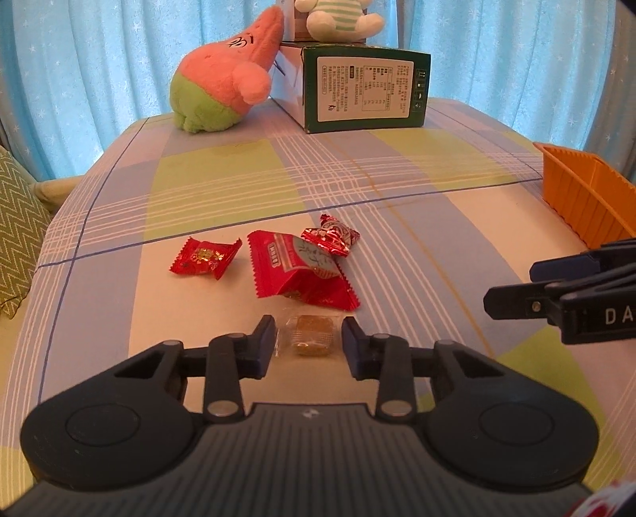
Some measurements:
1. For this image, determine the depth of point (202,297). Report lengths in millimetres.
~190 mm
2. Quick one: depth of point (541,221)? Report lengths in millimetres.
~261 mm
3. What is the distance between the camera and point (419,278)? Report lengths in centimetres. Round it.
~20 cm
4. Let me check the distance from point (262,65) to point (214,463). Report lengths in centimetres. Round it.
~49 cm
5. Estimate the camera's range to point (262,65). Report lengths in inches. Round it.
~16 in
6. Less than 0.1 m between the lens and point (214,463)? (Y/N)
Y
